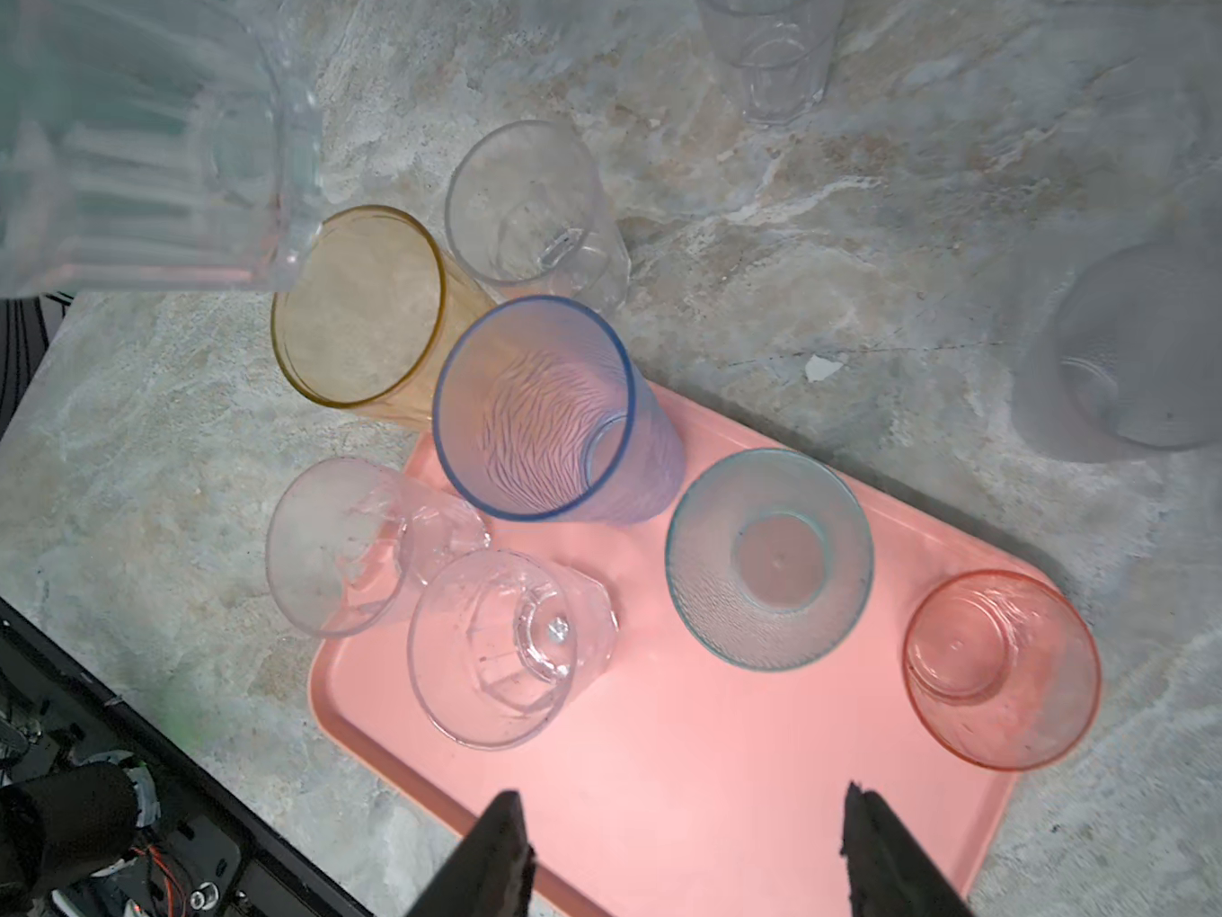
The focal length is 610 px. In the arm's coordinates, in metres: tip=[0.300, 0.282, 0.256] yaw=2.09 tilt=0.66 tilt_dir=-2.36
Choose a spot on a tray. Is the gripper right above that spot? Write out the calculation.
Tray: at (727, 835)
Spot straight below the gripper: (760, 657)
Error right in the image ~ -0.019 m
Error up in the image ~ -0.088 m
Image right, in the arm's axes = (cos(yaw), sin(yaw)) = (cos(2.09), sin(2.09)) = (-0.496, 0.868)
Image up, in the arm's axes = (-sin(yaw), cos(yaw)) = (-0.868, -0.496)
Move = error right * image right + error up * image up = -0.019 * (-0.496, 0.868) + (-0.088) * (-0.868, -0.496) = (0.086, 0.027) m
New position = tip + move = (0.300, 0.282) + (0.086, 0.027) = (0.386, 0.309) m
Length of the move = sqrt(0.086**2 + 0.027**2) = 0.090 m
Lined up (within 0.02 m)? 0.090 >= 0.02, so no
